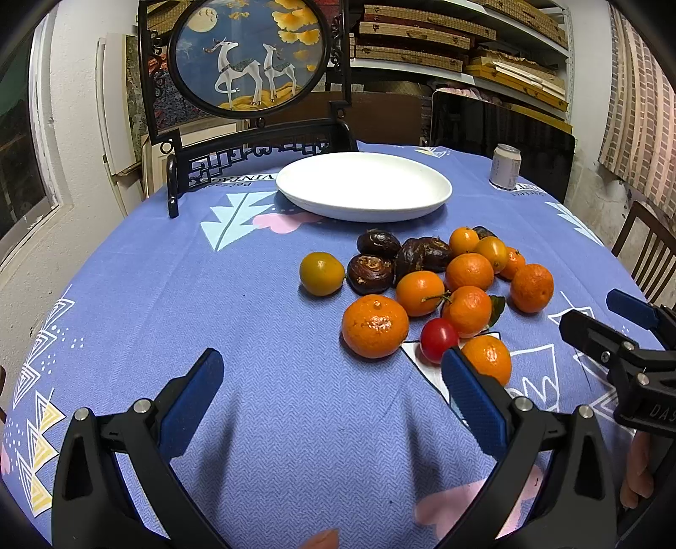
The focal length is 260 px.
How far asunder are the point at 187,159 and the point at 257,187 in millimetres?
148

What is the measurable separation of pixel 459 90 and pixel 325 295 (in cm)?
136.1

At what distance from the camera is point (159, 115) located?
1039mm

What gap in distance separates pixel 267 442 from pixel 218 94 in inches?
19.37

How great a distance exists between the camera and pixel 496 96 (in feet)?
3.19

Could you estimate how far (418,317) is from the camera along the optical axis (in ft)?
0.66

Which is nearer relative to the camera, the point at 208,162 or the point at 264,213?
the point at 264,213

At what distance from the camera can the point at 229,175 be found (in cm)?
44.9

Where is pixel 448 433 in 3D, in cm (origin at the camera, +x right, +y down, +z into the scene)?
(7.0, 9.7, 12.7)

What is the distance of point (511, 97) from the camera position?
0.91m

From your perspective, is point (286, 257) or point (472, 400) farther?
point (286, 257)

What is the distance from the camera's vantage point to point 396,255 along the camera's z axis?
0.686ft

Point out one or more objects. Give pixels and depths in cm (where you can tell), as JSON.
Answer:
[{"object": "empty white plate", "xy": [363, 192], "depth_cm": 37.4}, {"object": "wooden chair", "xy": [647, 249]}, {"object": "red cherry tomato", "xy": [440, 340], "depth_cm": 15.8}, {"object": "yellow-green fruit", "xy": [322, 273], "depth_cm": 20.4}, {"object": "drink can", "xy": [505, 166], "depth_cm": 41.6}, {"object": "black framed deer screen", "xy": [249, 55]}]

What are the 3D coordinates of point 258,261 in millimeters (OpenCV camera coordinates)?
(-78, -15, 258)

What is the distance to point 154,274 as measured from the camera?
0.796 ft

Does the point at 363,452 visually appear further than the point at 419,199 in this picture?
No

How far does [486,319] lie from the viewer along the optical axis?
163mm

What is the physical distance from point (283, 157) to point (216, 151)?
0.14m
